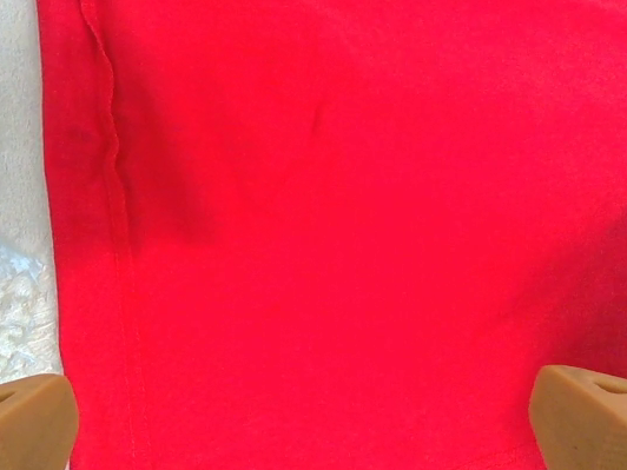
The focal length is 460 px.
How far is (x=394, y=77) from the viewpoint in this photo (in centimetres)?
24.3

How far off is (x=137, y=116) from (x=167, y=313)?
8.8 centimetres

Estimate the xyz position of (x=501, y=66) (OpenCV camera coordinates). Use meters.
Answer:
(0.109, -0.098, 0.268)

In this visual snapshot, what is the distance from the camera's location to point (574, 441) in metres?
0.084

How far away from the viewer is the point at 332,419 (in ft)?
0.745

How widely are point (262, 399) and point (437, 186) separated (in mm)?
142

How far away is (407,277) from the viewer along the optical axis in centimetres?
24.2

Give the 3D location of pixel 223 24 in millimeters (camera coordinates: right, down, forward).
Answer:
(-42, -99, 210)

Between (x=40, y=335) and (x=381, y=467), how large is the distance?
173 mm

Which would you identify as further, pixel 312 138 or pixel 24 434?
pixel 312 138

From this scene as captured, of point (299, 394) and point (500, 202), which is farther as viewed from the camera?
point (500, 202)

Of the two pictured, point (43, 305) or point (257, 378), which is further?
point (257, 378)

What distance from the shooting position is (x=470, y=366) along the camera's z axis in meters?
0.254

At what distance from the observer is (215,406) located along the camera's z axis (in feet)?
0.685

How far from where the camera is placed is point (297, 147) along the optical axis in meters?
0.224

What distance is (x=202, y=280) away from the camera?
0.208 m

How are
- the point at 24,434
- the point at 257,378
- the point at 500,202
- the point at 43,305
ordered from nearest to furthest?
the point at 24,434 < the point at 43,305 < the point at 257,378 < the point at 500,202

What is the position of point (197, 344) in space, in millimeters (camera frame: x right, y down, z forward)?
(-53, 50, 207)

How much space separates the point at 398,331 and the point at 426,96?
0.126 metres

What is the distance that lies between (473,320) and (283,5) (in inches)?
7.56

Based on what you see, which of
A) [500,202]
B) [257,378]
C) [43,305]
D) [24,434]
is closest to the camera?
[24,434]

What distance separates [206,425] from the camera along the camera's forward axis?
0.207 meters

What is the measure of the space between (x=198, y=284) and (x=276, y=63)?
4.40 inches
